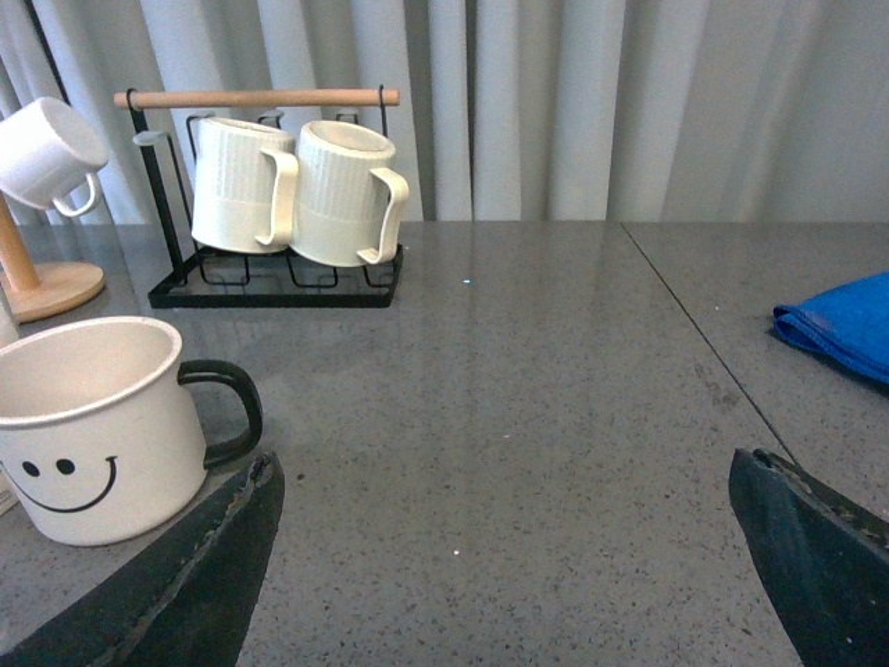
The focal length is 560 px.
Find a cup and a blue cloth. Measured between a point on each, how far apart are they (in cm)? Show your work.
Cup: at (96, 423), depth ≈ 23.8 cm
Blue cloth: at (839, 321), depth ≈ 43.0 cm
Gap in the image plane ≈ 46.4 cm
Depth gap = 43.0 − 23.8 = 19.2 cm
Total distance = √(gap in the image plane² + depth gap²) = √(46.4² + 19.2²) = 50.2 cm
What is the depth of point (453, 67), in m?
0.625
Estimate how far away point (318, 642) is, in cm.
23.4
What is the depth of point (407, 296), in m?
0.527
